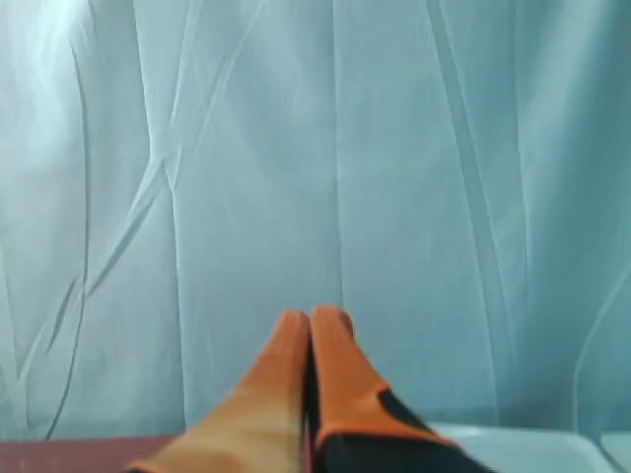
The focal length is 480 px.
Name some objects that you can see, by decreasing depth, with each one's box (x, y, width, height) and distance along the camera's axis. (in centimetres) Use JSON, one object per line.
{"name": "light blue curtain", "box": [0, 0, 631, 439], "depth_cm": 73.0}
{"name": "white plastic tray", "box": [433, 424, 182, 49], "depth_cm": 65.6}

